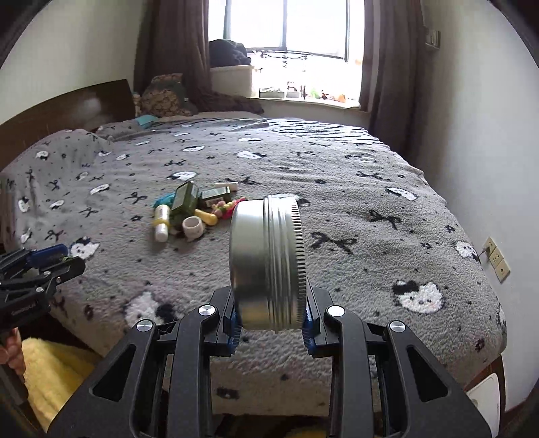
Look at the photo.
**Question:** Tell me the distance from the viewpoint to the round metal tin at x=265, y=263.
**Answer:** 3.1 in

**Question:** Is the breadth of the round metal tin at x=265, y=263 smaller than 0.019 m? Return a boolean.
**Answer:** false

